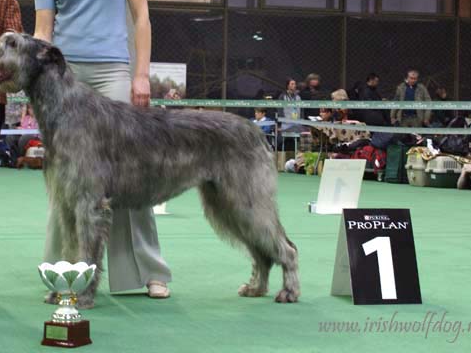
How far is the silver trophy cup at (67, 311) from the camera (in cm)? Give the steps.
Opposite edges: (67, 261), (67, 347)
Actual size ≈ 31.1 cm
Apparent size = 347 - 261 = 86 px
Focal length ≈ 980 px
Depth = focal length * actual size / apparent size = 980 * 31.1 / 86 = 354.4 cm
